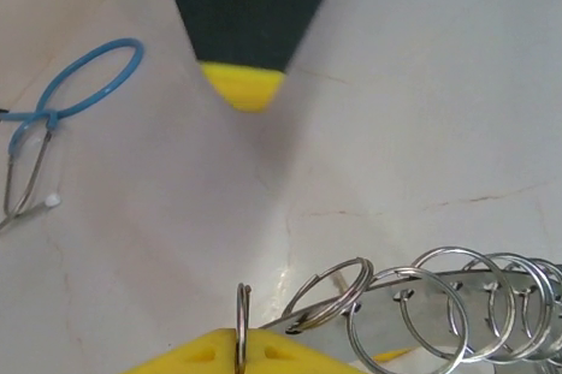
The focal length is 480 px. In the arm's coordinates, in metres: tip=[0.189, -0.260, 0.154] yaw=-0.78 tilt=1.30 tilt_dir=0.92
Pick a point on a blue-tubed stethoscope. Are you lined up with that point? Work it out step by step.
Blue-tubed stethoscope: pixel (21, 211)
Spot straight below the gripper: below the image
Error right in the image ≈ -0.287 m
Error up in the image ≈ 0.262 m
Image right, in the arm's axes = (cos(yaw), sin(yaw)) = (cos(-0.78), sin(-0.78)) = (0.711, -0.703)
Image up, in the arm's axes = (-sin(yaw), cos(yaw)) = (0.703, 0.711)
Move = error right * image right + error up * image up = -0.287 * (0.711, -0.703) + 0.262 * (0.703, 0.711) = (-0.020, 0.388) m
New position = tip + move = (0.189, -0.260) + (-0.020, 0.388) = (0.169, 0.128) m
Length of the move = sqrt((-0.020)^2 + 0.388^2) = 0.389 m
Lined up (within 0.02 m)? 0.389 >= 0.02, so no
